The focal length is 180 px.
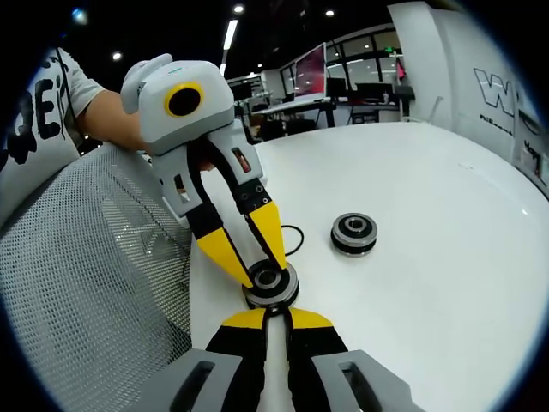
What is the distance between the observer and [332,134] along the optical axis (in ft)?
1.663

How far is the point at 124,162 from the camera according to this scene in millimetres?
179

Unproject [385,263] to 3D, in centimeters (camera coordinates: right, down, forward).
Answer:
(9.3, 3.9, 13.2)

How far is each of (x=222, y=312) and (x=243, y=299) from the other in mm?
20

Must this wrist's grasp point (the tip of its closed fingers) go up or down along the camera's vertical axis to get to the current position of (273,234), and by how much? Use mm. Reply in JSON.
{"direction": "up", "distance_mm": 51}

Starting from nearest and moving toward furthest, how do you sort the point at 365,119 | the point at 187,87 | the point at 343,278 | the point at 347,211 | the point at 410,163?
the point at 187,87
the point at 343,278
the point at 347,211
the point at 410,163
the point at 365,119

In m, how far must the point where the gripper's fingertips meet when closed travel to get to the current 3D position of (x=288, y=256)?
0.047

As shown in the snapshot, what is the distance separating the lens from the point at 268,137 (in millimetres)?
2983

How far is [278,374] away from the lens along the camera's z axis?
0.083 meters

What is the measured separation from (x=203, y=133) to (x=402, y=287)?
0.204m

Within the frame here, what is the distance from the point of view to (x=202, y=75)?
0.281 ft

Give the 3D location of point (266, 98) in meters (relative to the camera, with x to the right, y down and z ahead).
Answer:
(-0.213, -2.565, 3.261)

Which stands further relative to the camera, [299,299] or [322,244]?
[322,244]

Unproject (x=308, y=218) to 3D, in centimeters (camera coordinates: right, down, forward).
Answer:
(3.6, 0.0, 20.1)

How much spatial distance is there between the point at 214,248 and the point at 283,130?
3.087m

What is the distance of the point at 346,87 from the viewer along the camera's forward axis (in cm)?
187.0

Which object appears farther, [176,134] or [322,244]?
[322,244]

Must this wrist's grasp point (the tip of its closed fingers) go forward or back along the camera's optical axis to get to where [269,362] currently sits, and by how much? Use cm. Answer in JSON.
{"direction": "back", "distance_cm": 3.5}

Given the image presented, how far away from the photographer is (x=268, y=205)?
128 millimetres

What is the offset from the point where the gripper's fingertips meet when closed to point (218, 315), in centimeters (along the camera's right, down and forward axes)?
(-5.0, 1.6, 0.0)

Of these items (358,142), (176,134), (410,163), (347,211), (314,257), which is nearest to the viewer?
(176,134)

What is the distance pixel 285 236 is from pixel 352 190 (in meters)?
0.118

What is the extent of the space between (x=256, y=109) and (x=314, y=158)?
0.547 metres

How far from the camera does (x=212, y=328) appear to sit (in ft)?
0.383

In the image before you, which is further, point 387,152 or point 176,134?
point 387,152

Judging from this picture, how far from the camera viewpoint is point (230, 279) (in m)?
0.154

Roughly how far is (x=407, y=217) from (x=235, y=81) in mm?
5117
